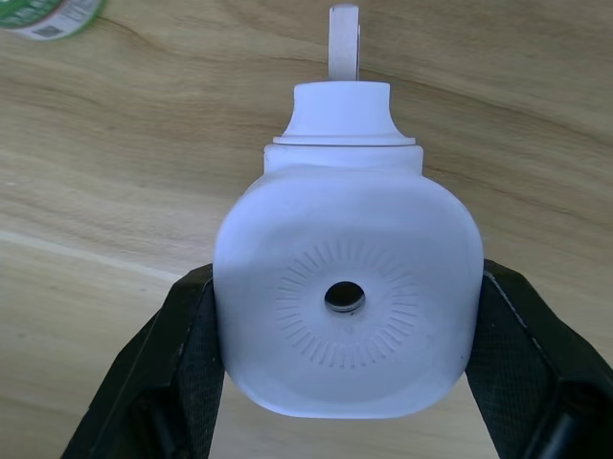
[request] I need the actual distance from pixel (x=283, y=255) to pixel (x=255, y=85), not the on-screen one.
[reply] 6.4 cm.
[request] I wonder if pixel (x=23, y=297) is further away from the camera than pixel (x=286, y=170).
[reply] Yes.
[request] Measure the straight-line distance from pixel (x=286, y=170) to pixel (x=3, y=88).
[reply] 10.9 cm.
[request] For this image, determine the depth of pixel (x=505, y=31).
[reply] 10.6 cm.
